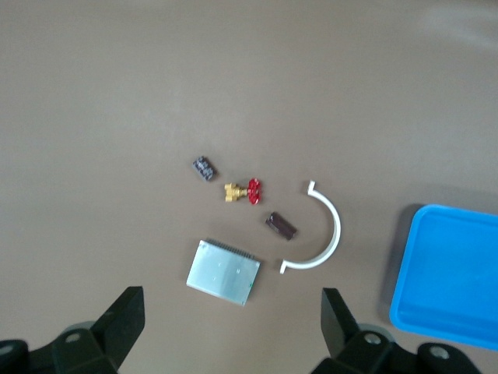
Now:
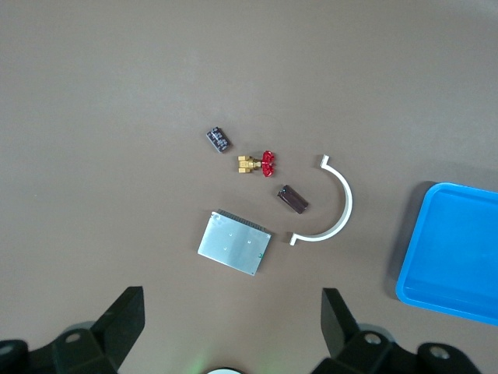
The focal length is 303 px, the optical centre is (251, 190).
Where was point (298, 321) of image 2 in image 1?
[292, 351]
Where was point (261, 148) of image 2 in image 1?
[247, 175]
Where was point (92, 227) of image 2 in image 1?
[79, 259]
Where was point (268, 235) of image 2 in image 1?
[257, 263]
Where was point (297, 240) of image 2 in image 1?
[287, 267]
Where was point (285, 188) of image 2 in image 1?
[272, 215]
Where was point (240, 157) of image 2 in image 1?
[226, 186]
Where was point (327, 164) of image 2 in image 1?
[314, 189]
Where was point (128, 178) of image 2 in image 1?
[114, 208]
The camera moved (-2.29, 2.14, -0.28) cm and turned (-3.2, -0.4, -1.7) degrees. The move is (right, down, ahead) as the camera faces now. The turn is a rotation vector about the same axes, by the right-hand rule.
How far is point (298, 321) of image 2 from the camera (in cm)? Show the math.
Match in image 1: (292, 351)
Lens distortion: small
Without the rotation = (292, 351) rotated by (3.2, 0.4, 1.7) degrees = (289, 331)
Shift in y = 331 - 321 = 10 px
Pixels from centre = 331 - 190 = 141 px
Depth = (focal length * move down - pixels from centre * move ahead) / shift = (303 * 2.14 - 141 * (-0.28)) / 10 = (648.42 - (-39.48)) / 10 = 687.9 / 10 = 68.8 cm
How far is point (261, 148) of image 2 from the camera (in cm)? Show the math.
Match in image 1: (247, 175)
Lens distortion: small
Without the rotation = (247, 175) rotated by (3.2, 0.4, 1.7) degrees = (250, 158)
Shift in x = 250 - 261 = -11 px
Pixels from centre = 250 - 251 = -1 px
Depth = (focal length * move right - pixels from centre * move ahead) / shift = (303 * (-2.29) - (-1) * (-0.28)) / (-11) = (-693.87 - 0.28) / (-11) = -694.15 / (-11) = 63.1 cm
